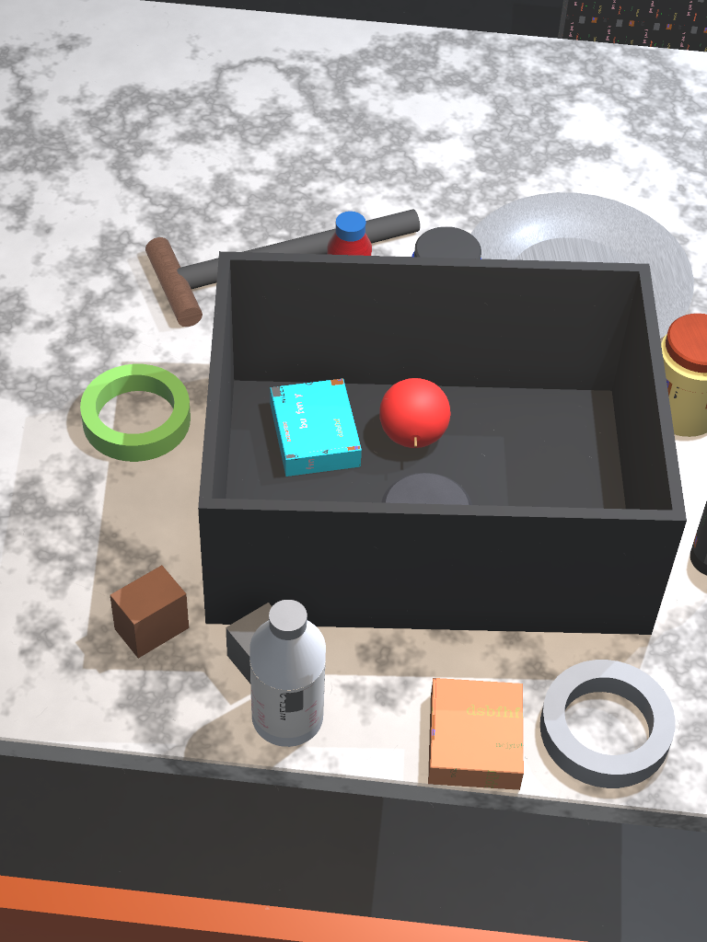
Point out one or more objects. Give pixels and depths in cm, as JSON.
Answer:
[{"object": "box", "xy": [315, 427], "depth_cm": 161.6}]

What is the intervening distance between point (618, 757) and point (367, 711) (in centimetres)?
21.6

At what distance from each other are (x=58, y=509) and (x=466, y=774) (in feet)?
1.530

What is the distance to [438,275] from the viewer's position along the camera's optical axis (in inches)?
61.79

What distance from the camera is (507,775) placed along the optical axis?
4.572 ft

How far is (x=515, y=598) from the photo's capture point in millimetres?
1472

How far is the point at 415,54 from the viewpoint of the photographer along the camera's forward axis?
2.027 meters

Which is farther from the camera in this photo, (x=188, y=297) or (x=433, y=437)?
(x=188, y=297)

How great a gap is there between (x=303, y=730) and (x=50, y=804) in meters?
0.972

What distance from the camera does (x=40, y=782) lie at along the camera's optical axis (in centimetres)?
230.5

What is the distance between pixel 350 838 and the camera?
226.8 centimetres

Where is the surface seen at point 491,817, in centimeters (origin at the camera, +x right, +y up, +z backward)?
(18.7, -47.1, -229.5)

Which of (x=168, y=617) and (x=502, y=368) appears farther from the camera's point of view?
(x=502, y=368)

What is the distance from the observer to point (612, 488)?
1615 millimetres

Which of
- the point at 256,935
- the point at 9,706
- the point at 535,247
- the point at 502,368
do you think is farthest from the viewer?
the point at 535,247

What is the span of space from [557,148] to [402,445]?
0.498 m

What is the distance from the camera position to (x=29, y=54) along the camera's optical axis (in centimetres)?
200.3

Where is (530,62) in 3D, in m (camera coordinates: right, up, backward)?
(0.213, 0.491, -2.025)
